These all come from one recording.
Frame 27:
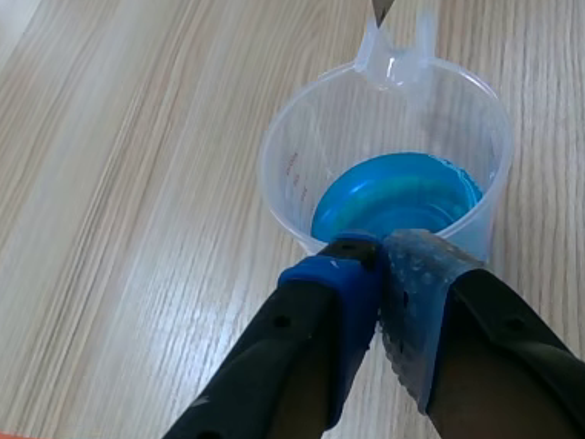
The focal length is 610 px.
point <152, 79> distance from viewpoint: 42.2 centimeters
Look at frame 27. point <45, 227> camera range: 37.0 centimeters
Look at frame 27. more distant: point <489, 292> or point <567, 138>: Point <567, 138>
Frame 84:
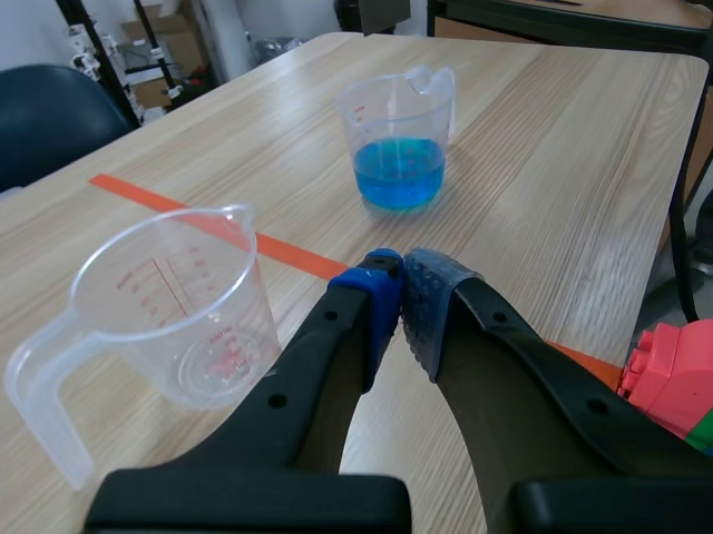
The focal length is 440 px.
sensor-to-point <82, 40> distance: 154.7 centimeters
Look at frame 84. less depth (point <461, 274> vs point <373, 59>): Point <461, 274>
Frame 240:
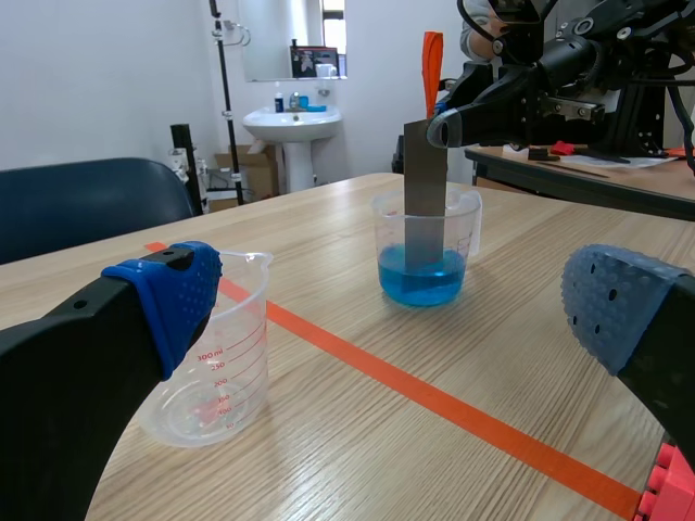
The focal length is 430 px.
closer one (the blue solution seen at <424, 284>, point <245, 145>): The blue solution seen at <424, 284>
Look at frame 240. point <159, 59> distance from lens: 198.2 centimeters
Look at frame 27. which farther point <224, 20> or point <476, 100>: Point <224, 20>
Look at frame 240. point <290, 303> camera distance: 38.6 centimeters
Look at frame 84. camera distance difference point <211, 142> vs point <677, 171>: 14.5 centimeters
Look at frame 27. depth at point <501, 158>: 21.2 centimeters
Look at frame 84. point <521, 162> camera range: 41.0 centimeters
